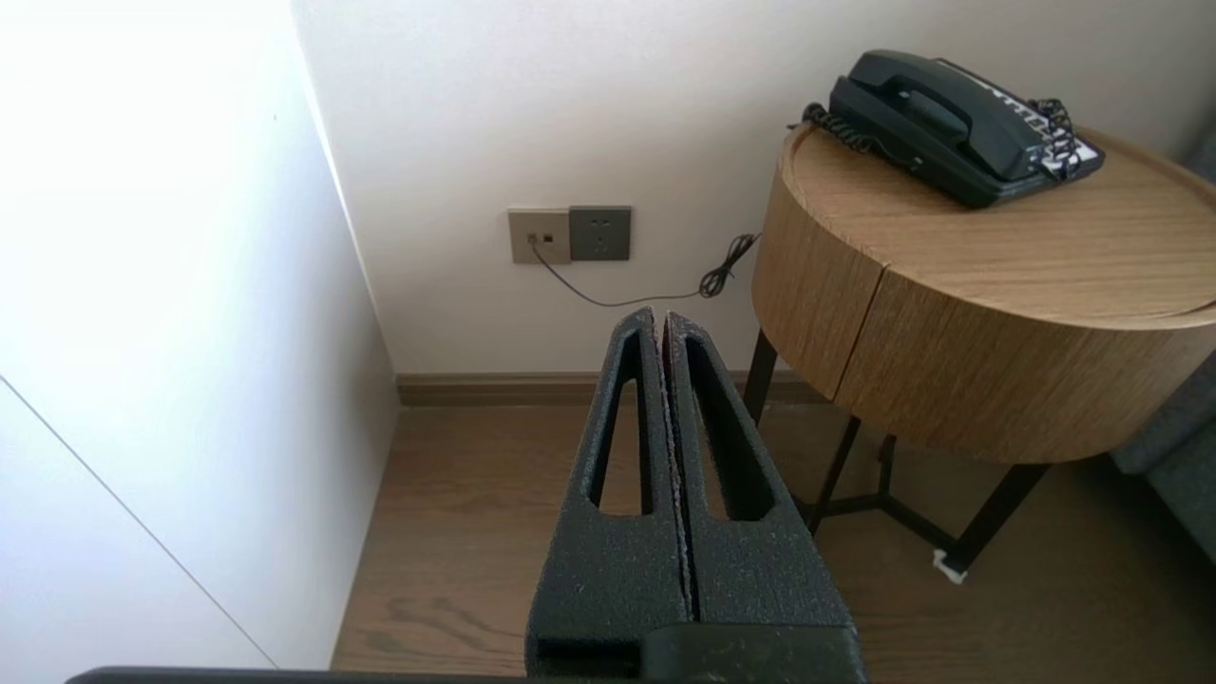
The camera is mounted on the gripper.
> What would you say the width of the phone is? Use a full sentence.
The estimated width of the phone is 4 inches.
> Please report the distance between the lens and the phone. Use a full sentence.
Looking through the camera, the phone is about 20 inches away.
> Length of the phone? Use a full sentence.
End to end, the phone spans about 9 inches.
